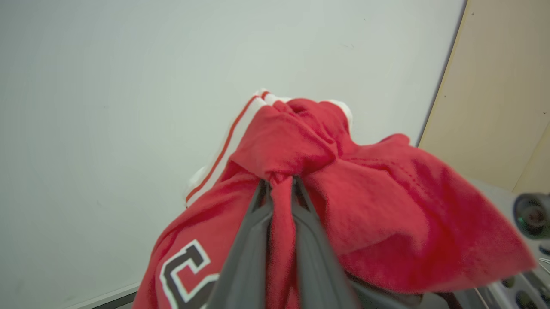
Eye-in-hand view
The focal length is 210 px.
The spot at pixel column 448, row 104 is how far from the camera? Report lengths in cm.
122.0cm

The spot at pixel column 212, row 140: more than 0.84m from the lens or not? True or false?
False

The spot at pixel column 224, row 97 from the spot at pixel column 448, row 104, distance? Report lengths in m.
1.341m

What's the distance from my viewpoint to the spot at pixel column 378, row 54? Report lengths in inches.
35.6in

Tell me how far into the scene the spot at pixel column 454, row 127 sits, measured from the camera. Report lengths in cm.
121.6cm

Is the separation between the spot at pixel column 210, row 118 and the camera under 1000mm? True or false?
True

